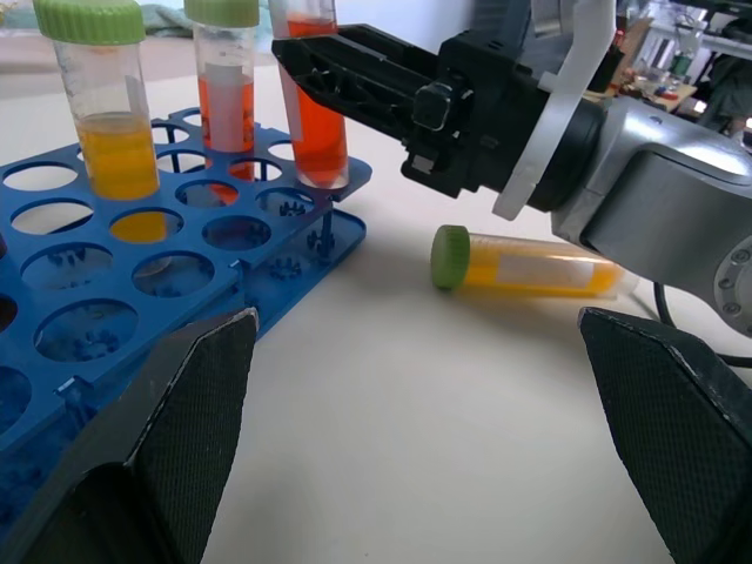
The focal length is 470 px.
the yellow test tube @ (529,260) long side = 109 millimeters
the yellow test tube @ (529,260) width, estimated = 32 millimeters
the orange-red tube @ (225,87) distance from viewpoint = 235 millimeters
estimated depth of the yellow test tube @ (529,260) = 247 millimeters
